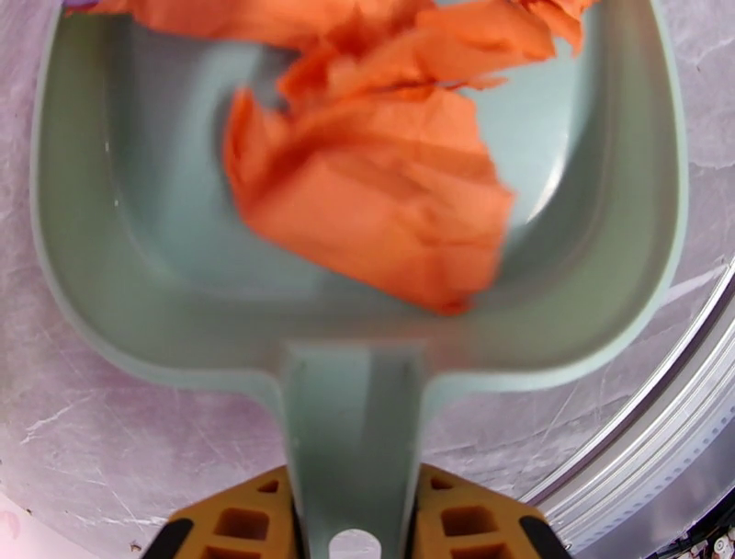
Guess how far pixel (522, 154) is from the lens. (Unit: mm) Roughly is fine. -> 84 mm.
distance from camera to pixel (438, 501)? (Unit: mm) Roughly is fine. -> 70 mm.
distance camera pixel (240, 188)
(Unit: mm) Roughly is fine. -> 77 mm.
